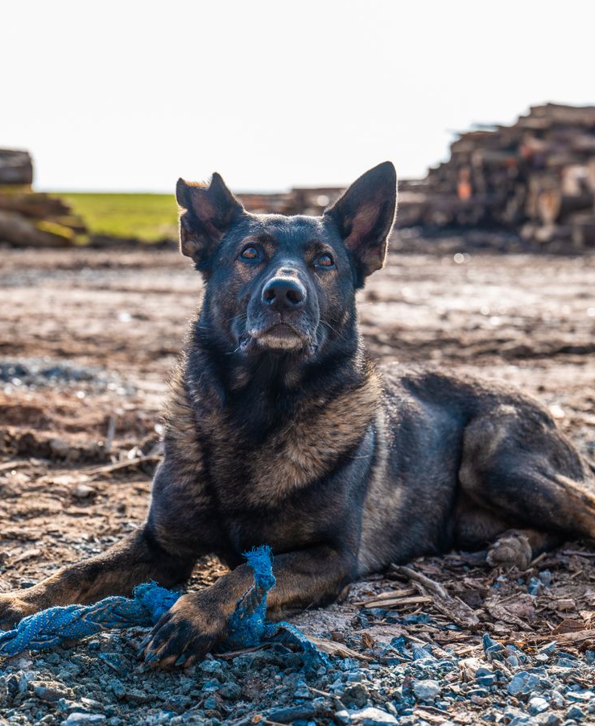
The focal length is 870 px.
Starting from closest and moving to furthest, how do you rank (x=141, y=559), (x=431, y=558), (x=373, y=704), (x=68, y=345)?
(x=373, y=704) < (x=141, y=559) < (x=431, y=558) < (x=68, y=345)

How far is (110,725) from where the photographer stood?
269 cm

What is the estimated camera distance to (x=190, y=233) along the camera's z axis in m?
4.44

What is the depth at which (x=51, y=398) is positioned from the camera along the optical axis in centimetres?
693

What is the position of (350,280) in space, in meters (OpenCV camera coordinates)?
(0.27, -0.42, 4.44)

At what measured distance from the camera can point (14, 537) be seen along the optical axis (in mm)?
4358

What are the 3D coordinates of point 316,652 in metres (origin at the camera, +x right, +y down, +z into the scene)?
(0.07, 1.01, 3.05)

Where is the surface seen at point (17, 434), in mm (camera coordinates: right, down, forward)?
(-1875, 479, 5810)

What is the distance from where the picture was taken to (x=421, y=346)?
9691 mm

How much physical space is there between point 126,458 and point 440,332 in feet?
18.1

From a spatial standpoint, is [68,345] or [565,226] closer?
[68,345]

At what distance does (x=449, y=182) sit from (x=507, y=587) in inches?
883

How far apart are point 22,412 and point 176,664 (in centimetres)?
386

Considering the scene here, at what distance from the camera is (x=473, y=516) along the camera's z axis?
4725 mm

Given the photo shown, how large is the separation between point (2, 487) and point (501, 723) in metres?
3.35

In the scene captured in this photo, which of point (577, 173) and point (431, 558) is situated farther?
point (577, 173)

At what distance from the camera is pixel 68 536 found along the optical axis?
440 centimetres

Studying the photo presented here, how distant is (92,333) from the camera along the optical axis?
386 inches

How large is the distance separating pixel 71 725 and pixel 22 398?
14.7 ft

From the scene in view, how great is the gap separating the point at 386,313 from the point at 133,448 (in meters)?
6.26

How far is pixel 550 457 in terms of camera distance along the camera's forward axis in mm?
4751

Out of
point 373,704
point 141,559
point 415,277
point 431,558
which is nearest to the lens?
point 373,704
